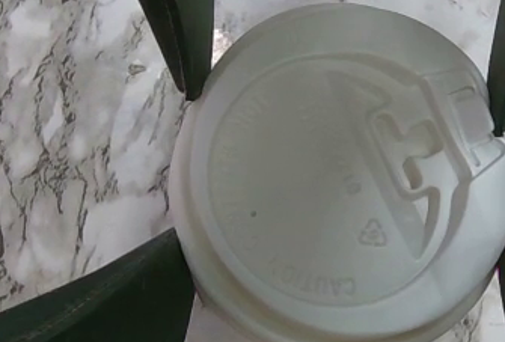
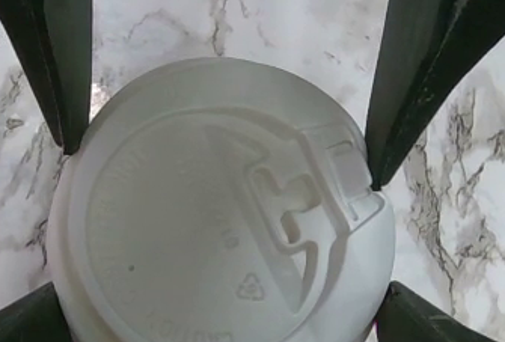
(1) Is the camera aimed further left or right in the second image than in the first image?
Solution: right
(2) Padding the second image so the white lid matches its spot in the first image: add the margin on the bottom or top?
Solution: bottom
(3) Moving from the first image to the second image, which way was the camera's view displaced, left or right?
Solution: right
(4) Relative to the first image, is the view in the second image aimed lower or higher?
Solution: higher
